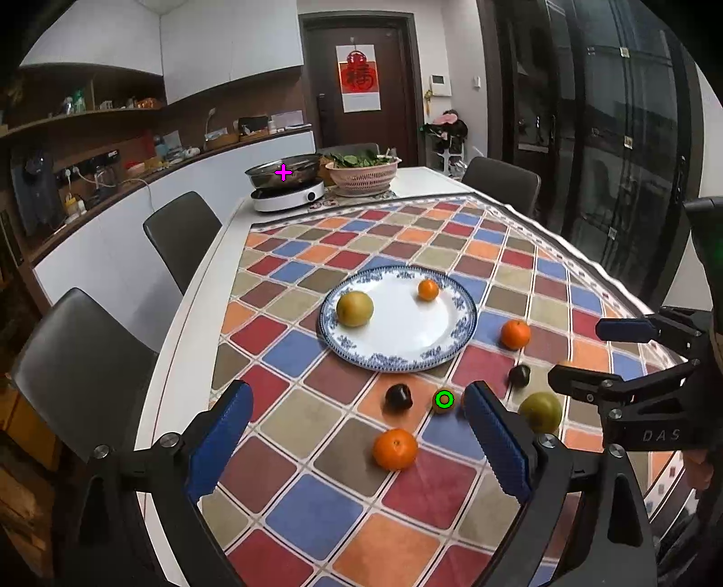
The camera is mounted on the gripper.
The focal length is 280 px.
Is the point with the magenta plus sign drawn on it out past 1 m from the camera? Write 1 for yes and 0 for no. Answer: 0
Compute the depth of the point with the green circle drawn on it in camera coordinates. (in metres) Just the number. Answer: 0.254
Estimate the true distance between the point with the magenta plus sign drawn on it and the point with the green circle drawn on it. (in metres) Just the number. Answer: 0.758
